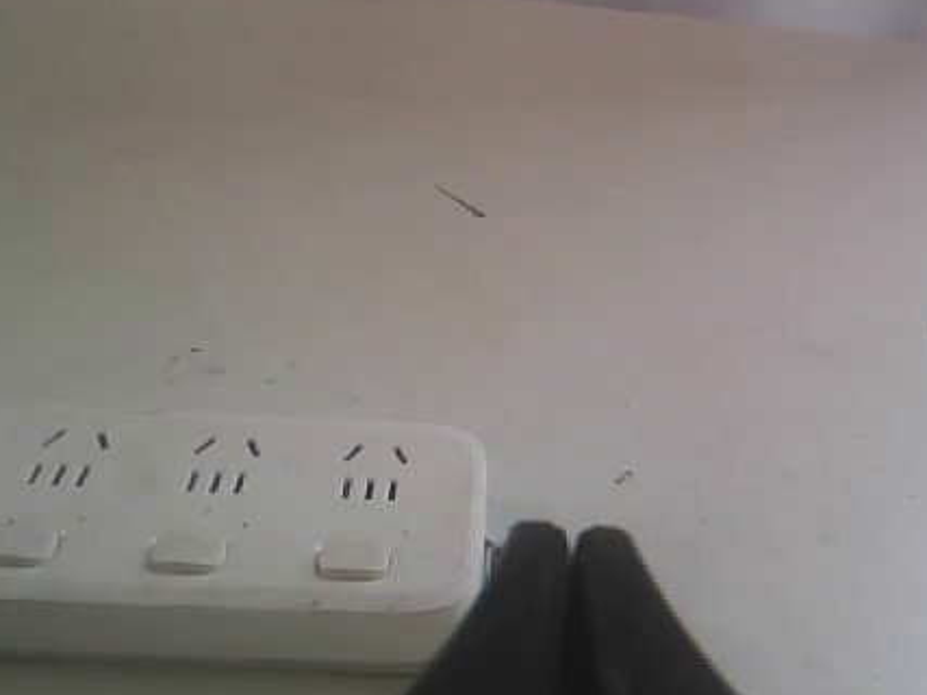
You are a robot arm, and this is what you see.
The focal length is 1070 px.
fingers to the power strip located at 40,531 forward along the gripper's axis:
0.13 metres.
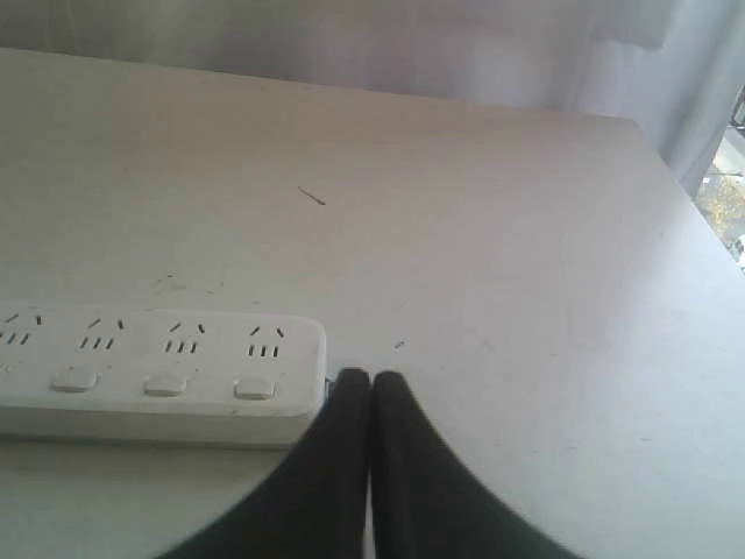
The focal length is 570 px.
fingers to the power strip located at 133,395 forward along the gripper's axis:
0.13 metres.
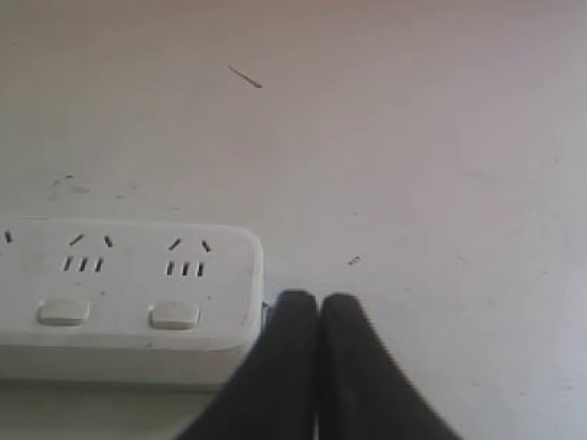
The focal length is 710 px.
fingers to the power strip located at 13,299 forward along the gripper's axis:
0.13 metres.
